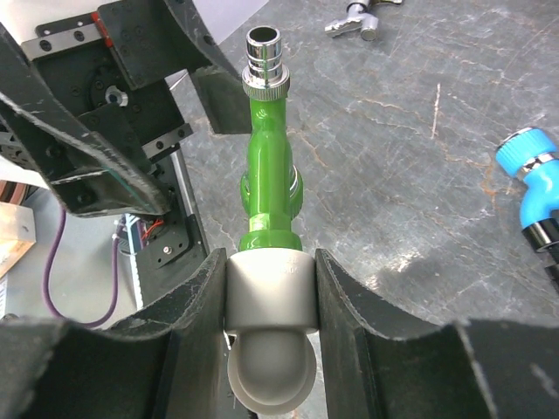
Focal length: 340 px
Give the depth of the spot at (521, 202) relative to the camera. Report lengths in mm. Roughly 286mm.
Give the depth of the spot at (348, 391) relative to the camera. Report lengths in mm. Roughly 73mm.
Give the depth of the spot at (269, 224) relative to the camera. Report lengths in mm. Roughly 144mm.
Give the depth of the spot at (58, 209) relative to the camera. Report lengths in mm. Roughly 677mm.
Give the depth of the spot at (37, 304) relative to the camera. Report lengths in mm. Roughly 596mm.
